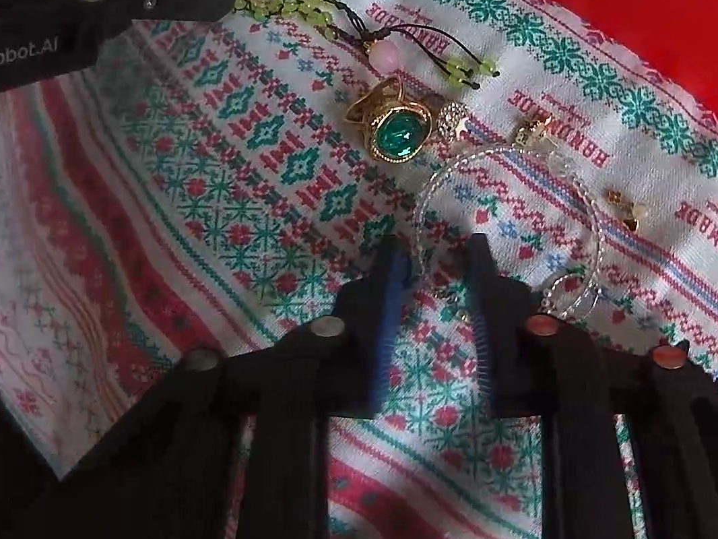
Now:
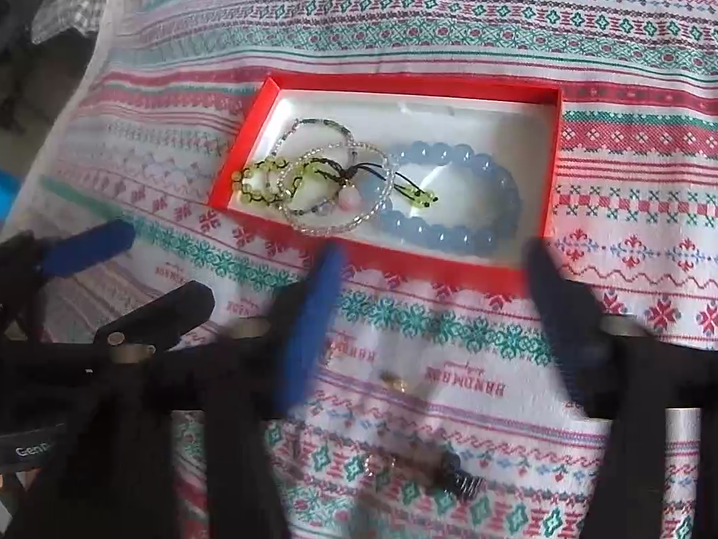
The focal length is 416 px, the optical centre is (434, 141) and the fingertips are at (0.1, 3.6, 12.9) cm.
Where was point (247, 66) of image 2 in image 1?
out of view
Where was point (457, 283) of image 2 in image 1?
out of view
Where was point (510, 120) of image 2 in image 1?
out of view
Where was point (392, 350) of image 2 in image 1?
[638, 158]
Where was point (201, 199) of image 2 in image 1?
out of view
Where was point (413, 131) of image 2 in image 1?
out of view
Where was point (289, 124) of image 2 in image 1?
out of view
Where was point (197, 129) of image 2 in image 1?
out of view
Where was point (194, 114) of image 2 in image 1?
out of view
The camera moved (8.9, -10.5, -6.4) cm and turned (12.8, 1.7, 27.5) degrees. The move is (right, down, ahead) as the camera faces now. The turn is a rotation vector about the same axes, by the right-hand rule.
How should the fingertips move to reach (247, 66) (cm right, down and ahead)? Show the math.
Match in image 1: out of view, so can't triangulate
Depth ≈ 31.0 cm
Right of the camera ≈ -15.2 cm
Down from the camera ≈ -6.1 cm
From the fingertips = (right, down, depth) - fingertips = (-15.2, -6.1, 31.0) - (0.1, 3.6, 12.9) = (-15.3, -9.7, 18.1) cm
Would the fingertips close on that exact spot? no
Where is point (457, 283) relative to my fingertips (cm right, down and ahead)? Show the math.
Match in image 1: out of view, so can't triangulate
Depth ≈ 19.8 cm
Right of the camera ≈ 1.1 cm
Down from the camera ≈ 7.0 cm
From the fingertips = (right, down, depth) - fingertips = (1.1, 7.0, 19.8) - (0.1, 3.6, 12.9) = (1.0, 3.4, 6.9) cm
Would the fingertips close on that exact spot? no
